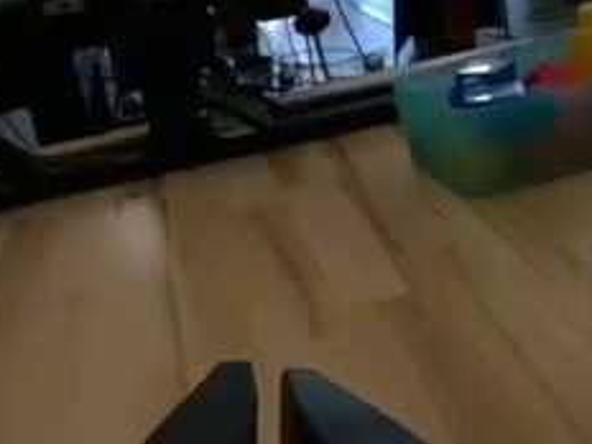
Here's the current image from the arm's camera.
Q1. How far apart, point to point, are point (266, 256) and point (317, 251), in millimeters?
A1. 34mm

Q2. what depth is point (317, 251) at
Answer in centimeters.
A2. 55.7cm

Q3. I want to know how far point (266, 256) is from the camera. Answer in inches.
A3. 22.1in

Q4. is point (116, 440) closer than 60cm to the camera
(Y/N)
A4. Y

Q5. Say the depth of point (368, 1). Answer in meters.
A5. 4.118m

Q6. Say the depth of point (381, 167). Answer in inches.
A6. 26.7in

